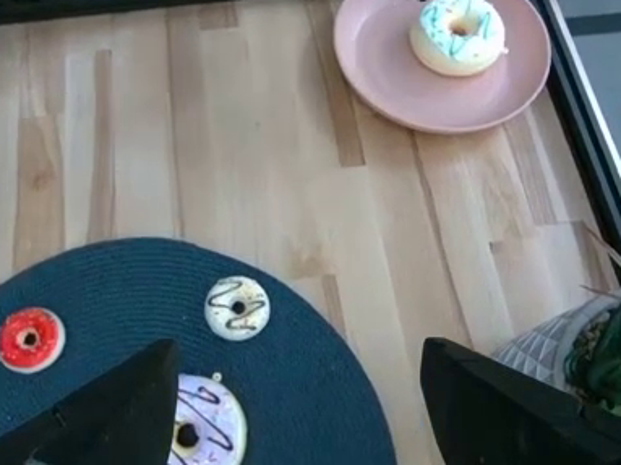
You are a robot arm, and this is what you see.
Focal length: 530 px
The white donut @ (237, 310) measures 4.9 cm across.
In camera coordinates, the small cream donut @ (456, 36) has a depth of 45.2 cm.
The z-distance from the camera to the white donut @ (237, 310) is 40.2 cm.
